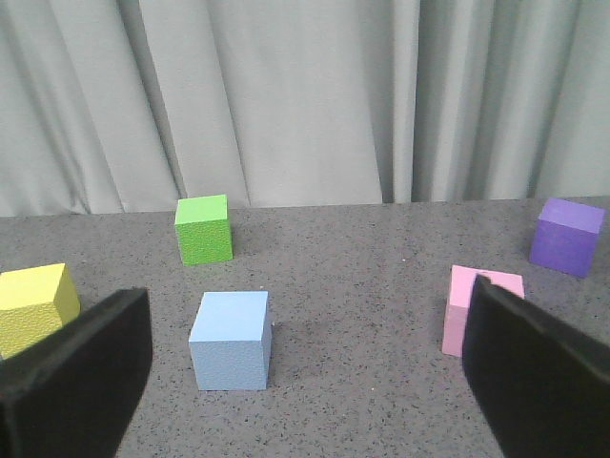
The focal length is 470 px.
Question: How do the pebbly-textured sky-blue foam cube near (230, 341) and the pink cube near (462, 276) compare, which is closer to the camera?
Answer: The pebbly-textured sky-blue foam cube.

Question: Determine whether the green cube near (202, 217) is wider than 5.8 inches.
Answer: No.

Question: Checking: how far is the yellow cube near (39, 298) from my camera right now?
Answer: 17 inches.

Question: I'd like the distance from the camera to the green cube near (202, 217).
Answer: 22 inches.

